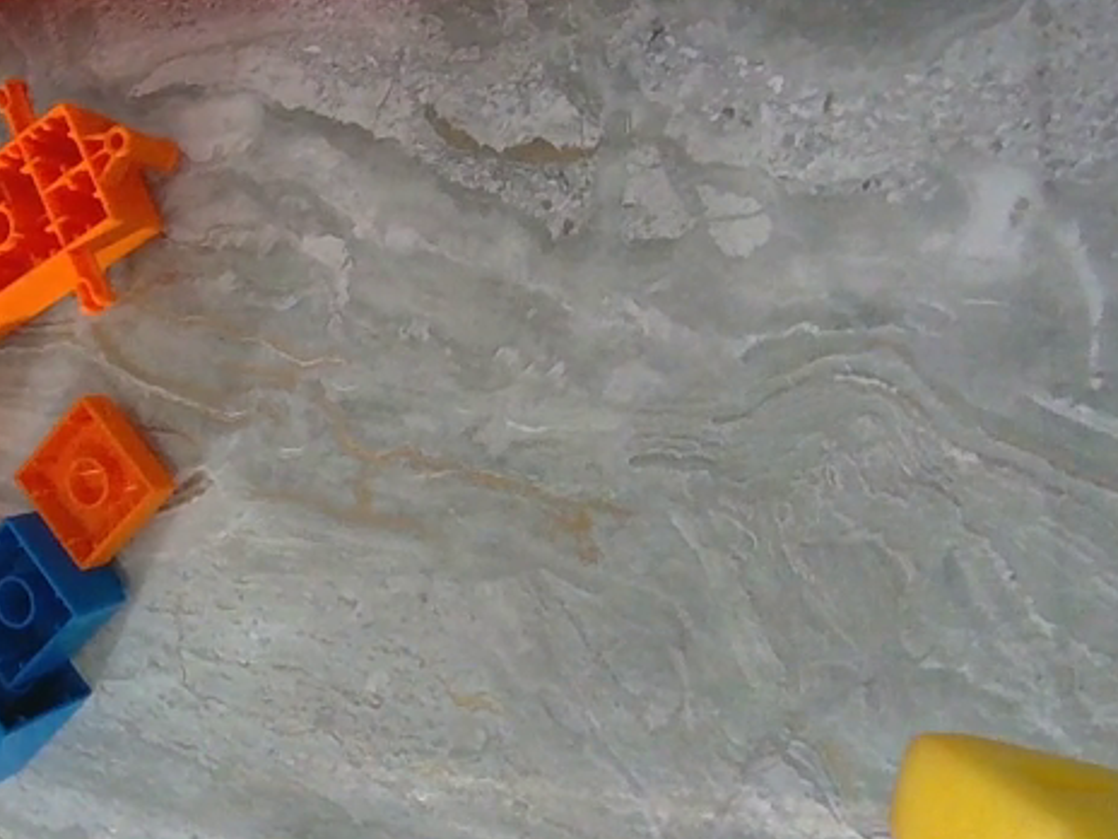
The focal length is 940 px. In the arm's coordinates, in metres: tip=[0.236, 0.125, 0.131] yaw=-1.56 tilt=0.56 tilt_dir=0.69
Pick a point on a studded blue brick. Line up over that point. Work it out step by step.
Studded blue brick: at (20, 599)
Going straight down, the gripper lands at: (630, 586)
Gap right in the picture ≈ -0.147 m
Gap up in the picture ≈ -0.006 m
Picture right, in the arm's axes = (cos(yaw), sin(yaw)) = (cos(-1.56), sin(-1.56)) = (0.011, -1.000)
Picture up, in the arm's axes = (-sin(yaw), cos(yaw)) = (1.000, 0.011)
Move = gap right · picture right + gap up · picture up = -0.147 · (0.011, -1.000) + (-0.006) · (1.000, 0.011) = (-0.008, 0.147) m
New position = tip + move = (0.236, 0.125) + (-0.008, 0.147) = (0.228, 0.272) m
Length of the move = √((-0.008)² + 0.147²) = 0.147 m
Already lined up (within 0.02 m)? 0.147 ≥ 0.02, so no
